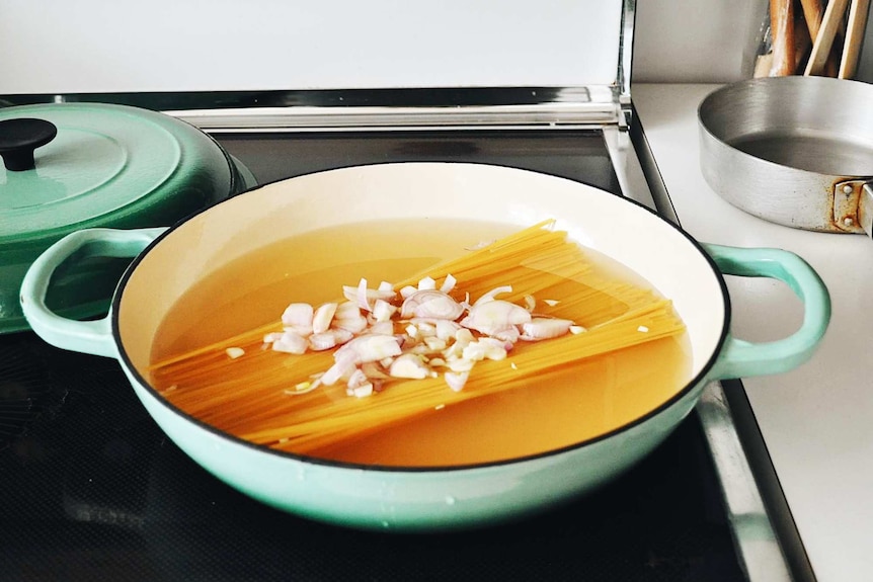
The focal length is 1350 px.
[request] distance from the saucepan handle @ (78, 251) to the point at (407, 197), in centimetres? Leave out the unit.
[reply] 20.9
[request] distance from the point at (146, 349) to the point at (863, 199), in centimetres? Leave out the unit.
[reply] 41.7
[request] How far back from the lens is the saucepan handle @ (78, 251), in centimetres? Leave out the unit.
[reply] 68.2
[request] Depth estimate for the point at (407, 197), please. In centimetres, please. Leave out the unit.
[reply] 80.7
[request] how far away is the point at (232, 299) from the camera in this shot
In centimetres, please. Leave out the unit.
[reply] 74.8
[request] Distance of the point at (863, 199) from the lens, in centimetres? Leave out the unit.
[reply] 78.8
